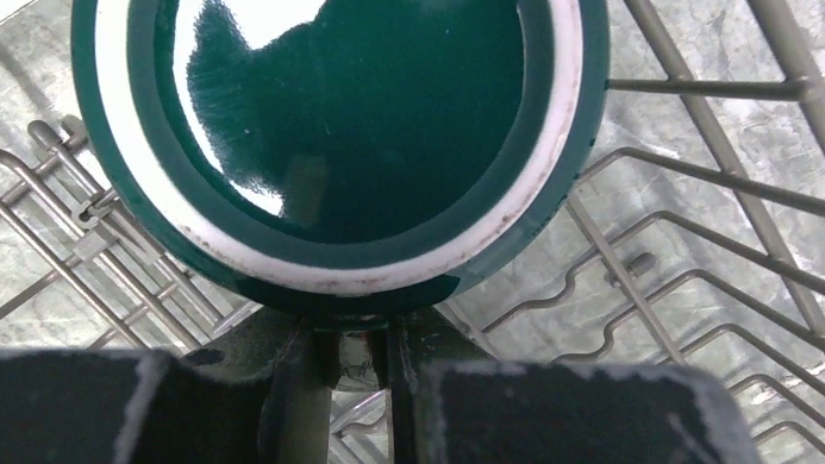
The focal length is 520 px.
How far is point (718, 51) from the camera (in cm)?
18.4
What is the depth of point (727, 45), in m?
0.18
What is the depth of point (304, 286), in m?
0.09
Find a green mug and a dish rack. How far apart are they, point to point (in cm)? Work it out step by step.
Green mug: at (343, 64), depth ~ 8.4 cm
Dish rack: at (808, 382), depth ~ 21.7 cm
Gap in the image plane ~ 21.3 cm
Depth gap = 21.7 - 8.4 = 13.3 cm
Distance = sqrt(gap in the image plane**2 + depth gap**2) = sqrt(21.3**2 + 13.3**2) = 25.1 cm
